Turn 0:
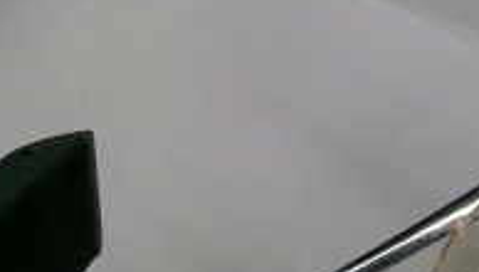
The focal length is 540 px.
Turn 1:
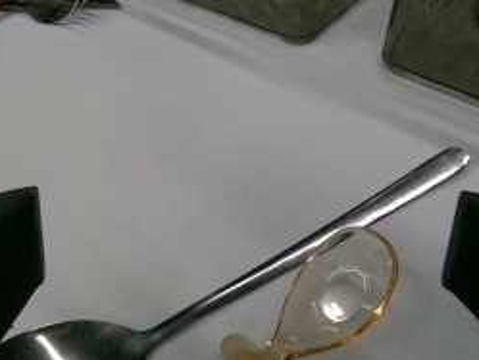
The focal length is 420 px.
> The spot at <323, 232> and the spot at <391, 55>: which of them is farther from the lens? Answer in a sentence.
Comparing how far the spot at <323, 232> and the spot at <391, 55> are from the camera, the farther is the spot at <391, 55>.
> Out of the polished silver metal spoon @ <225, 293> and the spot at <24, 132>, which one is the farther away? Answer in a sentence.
Ranking the polished silver metal spoon @ <225, 293> and the spot at <24, 132> by depth, the farther comes out as the spot at <24, 132>.
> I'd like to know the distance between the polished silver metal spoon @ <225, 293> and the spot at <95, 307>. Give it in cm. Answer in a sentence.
A straight line from the polished silver metal spoon @ <225, 293> to the spot at <95, 307> would be 4.6 centimetres long.
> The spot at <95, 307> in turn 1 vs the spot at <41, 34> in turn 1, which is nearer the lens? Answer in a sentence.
Measured from the camera, the closer of the spot at <95, 307> in turn 1 and the spot at <41, 34> in turn 1 is the spot at <95, 307> in turn 1.
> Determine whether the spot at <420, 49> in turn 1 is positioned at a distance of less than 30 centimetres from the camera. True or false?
true
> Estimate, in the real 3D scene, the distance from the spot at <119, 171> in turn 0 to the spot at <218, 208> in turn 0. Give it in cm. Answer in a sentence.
The segment joining the spot at <119, 171> in turn 0 and the spot at <218, 208> in turn 0 has a length of 4.0 centimetres.
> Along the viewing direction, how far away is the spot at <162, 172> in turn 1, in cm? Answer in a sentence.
The spot at <162, 172> in turn 1 sits 17.7 centimetres from the camera.
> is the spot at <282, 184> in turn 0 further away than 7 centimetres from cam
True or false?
true
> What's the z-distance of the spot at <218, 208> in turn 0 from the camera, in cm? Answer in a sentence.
The distance from the camera to the spot at <218, 208> in turn 0 is 17.0 centimetres.
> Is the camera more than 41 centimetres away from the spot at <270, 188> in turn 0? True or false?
false
